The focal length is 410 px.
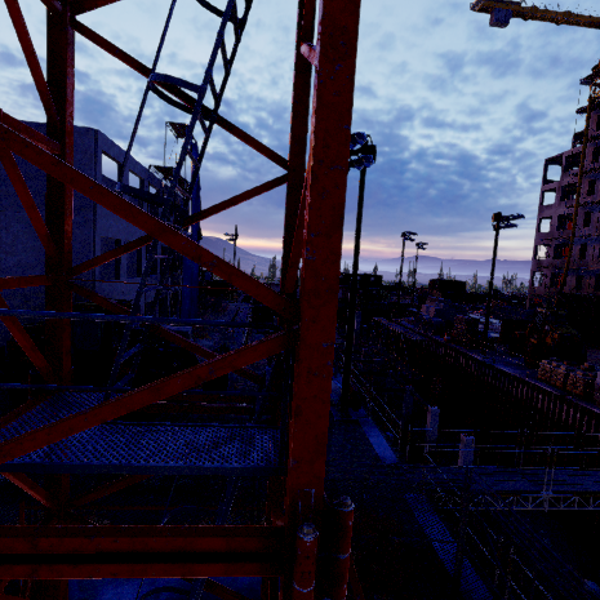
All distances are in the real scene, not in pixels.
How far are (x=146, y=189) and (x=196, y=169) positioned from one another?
25.3 metres

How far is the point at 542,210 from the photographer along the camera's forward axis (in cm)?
6116

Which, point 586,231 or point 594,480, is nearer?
point 594,480

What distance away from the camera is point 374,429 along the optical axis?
53.9ft

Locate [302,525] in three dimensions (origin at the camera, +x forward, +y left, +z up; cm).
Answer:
(197, -1, -109)

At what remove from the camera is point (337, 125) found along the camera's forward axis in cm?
196

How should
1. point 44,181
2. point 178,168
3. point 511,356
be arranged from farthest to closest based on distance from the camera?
point 511,356 > point 44,181 > point 178,168

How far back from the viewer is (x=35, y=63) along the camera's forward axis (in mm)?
3545

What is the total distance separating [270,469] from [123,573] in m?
1.09

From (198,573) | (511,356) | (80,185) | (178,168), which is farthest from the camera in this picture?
(511,356)

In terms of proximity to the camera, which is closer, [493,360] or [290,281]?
[290,281]

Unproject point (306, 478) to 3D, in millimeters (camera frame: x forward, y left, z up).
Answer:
(2102, -34, -913)

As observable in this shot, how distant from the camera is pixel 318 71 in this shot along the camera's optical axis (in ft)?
6.33

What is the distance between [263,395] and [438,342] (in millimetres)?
38876

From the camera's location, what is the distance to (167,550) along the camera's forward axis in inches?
83.2

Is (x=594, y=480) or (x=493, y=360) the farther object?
(x=493, y=360)

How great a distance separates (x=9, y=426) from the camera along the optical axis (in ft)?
11.0

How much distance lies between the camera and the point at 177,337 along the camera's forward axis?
4322 mm

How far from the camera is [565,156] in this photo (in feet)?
188

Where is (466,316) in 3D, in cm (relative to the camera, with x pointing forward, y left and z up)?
(3700, -1501, -152)

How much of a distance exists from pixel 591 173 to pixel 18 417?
65.0 m

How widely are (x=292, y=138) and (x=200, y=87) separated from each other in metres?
1.11

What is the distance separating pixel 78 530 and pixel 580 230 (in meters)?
64.6
